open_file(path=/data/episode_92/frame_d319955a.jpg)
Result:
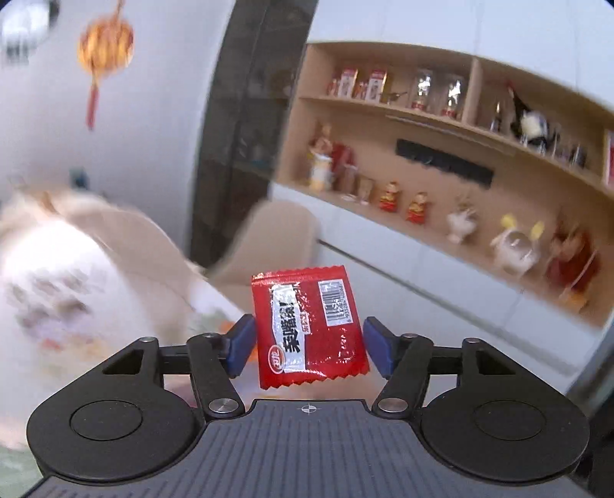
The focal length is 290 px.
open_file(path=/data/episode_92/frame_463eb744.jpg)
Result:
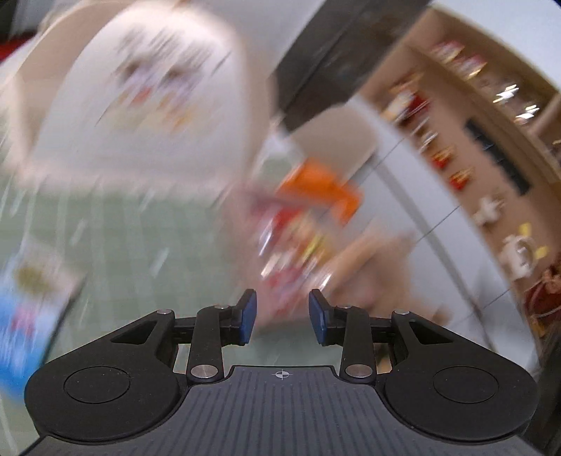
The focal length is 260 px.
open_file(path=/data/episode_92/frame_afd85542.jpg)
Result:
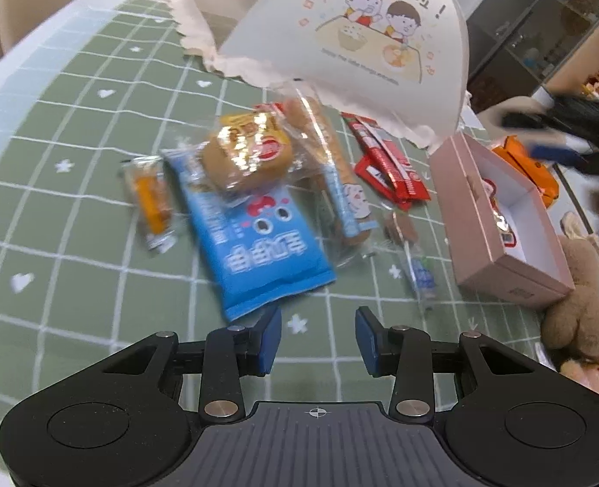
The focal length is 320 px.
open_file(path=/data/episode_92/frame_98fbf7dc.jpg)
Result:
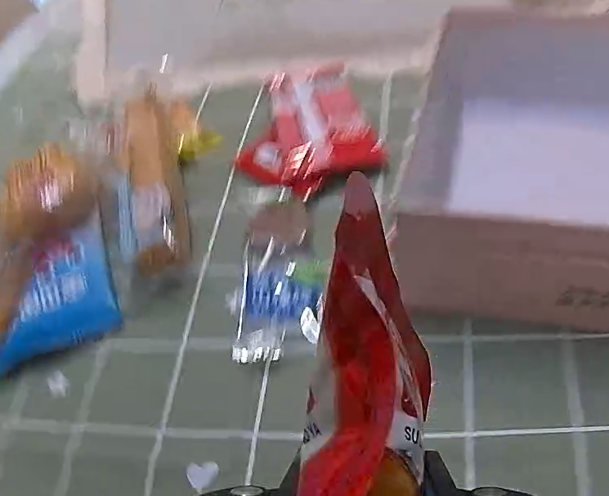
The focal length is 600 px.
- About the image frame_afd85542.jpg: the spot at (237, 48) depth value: 34 centimeters.
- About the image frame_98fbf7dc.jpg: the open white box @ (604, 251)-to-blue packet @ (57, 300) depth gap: 11 centimeters.
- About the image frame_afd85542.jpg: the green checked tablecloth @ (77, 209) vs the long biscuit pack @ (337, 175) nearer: The green checked tablecloth.
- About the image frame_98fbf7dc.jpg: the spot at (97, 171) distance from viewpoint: 36 centimeters.
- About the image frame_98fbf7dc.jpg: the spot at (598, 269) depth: 22 centimeters.
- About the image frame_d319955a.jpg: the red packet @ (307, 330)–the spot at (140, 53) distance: 196 centimeters.
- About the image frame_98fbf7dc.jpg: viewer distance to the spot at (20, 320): 32 centimeters.
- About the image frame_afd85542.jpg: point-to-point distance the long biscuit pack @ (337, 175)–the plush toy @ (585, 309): 37 centimeters.
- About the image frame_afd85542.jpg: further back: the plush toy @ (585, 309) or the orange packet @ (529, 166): The orange packet.
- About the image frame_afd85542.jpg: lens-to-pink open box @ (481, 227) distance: 29 centimeters.
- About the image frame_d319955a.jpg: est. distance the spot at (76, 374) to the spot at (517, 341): 123 centimeters.
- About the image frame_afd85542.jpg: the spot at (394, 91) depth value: 40 centimeters.
